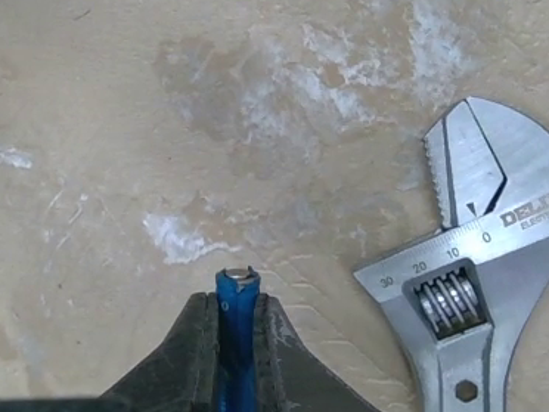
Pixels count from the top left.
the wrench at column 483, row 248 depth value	7.1 inches
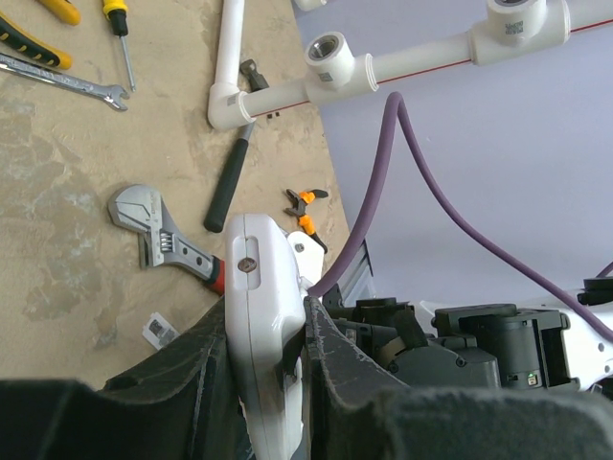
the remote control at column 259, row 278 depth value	4.3 inches
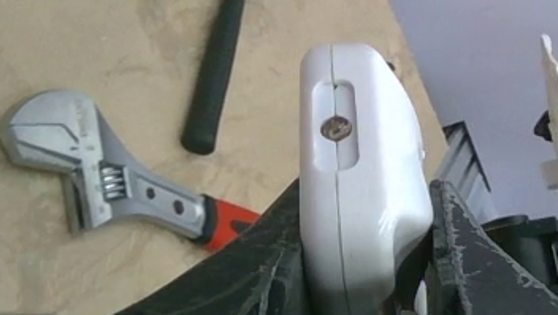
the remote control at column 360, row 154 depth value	4.3 inches
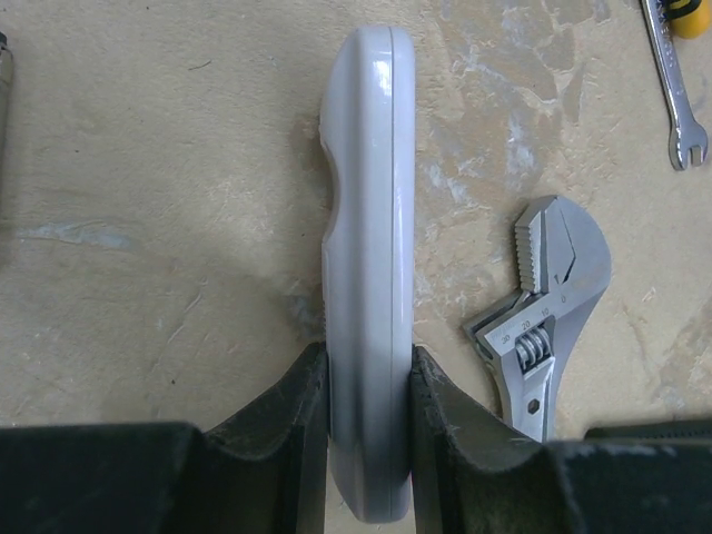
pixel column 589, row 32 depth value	7.5 inches
